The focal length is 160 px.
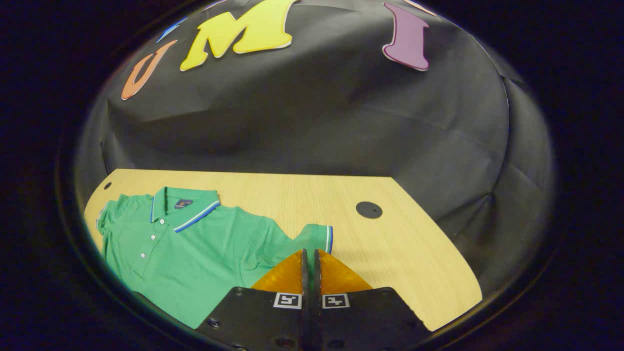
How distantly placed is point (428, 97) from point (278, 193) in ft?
1.508

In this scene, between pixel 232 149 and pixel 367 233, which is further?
pixel 232 149

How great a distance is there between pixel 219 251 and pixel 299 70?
1.326 ft

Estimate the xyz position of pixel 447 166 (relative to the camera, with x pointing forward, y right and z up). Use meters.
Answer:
(0.343, 0.394, 0.036)

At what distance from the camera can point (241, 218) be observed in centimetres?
23.9

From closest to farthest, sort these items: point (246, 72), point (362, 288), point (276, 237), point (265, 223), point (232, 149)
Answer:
point (362, 288) → point (276, 237) → point (265, 223) → point (246, 72) → point (232, 149)

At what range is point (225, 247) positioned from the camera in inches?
7.15

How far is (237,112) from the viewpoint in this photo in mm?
326

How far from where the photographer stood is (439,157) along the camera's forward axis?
0.349 m

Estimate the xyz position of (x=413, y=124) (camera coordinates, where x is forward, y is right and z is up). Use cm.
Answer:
(33.1, 25.7, 15.1)

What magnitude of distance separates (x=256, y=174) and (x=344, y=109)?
28.1 cm

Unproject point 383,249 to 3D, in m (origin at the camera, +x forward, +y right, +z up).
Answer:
(0.213, 0.115, -0.133)

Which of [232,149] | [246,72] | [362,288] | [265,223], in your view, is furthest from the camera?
[232,149]

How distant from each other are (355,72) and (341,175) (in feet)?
1.000

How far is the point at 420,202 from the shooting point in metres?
0.417

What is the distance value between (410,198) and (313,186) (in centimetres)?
25.0

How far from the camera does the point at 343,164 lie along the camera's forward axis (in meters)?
0.413

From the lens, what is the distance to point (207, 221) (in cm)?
22.0

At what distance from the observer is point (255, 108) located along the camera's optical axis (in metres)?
0.325

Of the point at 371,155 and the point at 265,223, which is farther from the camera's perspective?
the point at 371,155

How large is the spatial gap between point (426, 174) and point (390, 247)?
0.983ft

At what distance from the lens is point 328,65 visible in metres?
0.269

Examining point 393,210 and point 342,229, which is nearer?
point 342,229
